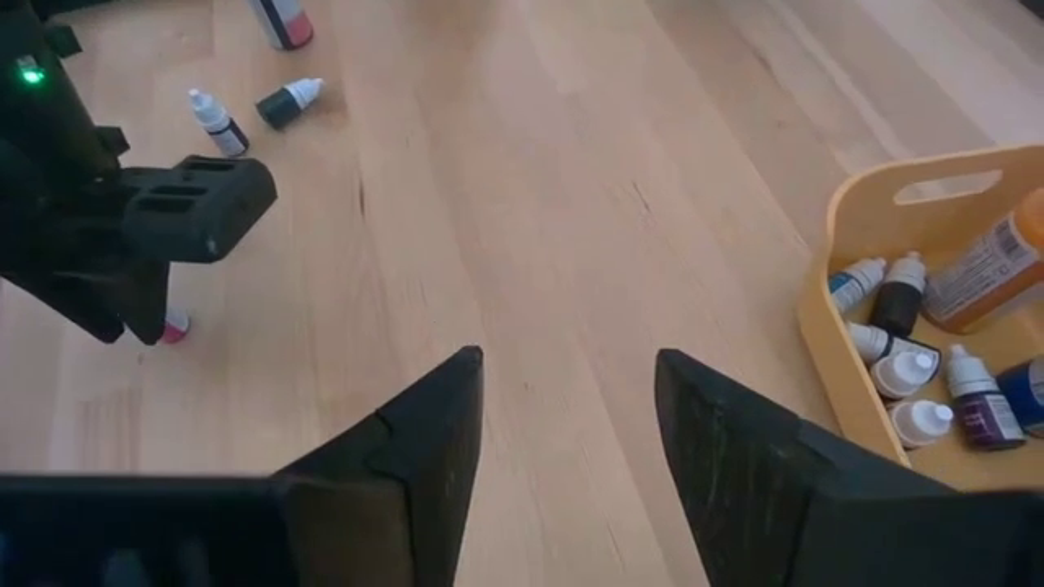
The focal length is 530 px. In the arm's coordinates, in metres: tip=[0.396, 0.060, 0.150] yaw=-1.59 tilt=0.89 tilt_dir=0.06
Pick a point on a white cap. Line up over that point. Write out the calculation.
White cap: pixel (901, 374)
Going straight down, the gripper lands at: (577, 499)
Error right in the image ≈ 0.138 m
Error up in the image ≈ 0.041 m
Image right, in the arm's axes = (cos(yaw), sin(yaw)) = (cos(-1.59), sin(-1.59)) = (-0.019, -1.000)
Image up, in the arm's axes = (-sin(yaw), cos(yaw)) = (1.000, -0.019)
Move = error right · image right + error up · image up = 0.138 · (-0.019, -1.000) + 0.041 · (1.000, -0.019) = (0.038, -0.139) m
New position = tip + move = (0.396, 0.060) + (0.038, -0.139) = (0.434, -0.079) m
Distance to move = √(0.038² + (-0.139)²) = 0.144 m
Lined up to begin with (within 0.02 m)? 0.144 ≥ 0.02, so no
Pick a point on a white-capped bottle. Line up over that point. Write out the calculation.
White-capped bottle: pixel (216, 121)
Going straight down, the gripper lands at: (577, 499)
Error right in the image ≈ -0.216 m
Error up in the image ≈ 0.221 m
Image right, in the arm's axes = (cos(yaw), sin(yaw)) = (cos(-1.59), sin(-1.59)) = (-0.019, -1.000)
Image up, in the arm's axes = (-sin(yaw), cos(yaw)) = (1.000, -0.019)
Move = error right · image right + error up · image up = -0.216 · (-0.019, -1.000) + 0.221 · (1.000, -0.019) = (0.225, 0.212) m
New position = tip + move = (0.396, 0.060) + (0.225, 0.212) = (0.621, 0.272) m
Distance to move = √(0.225² + 0.212²) = 0.309 m
Lined up to begin with (within 0.02 m)? 0.309 ≥ 0.02, so no
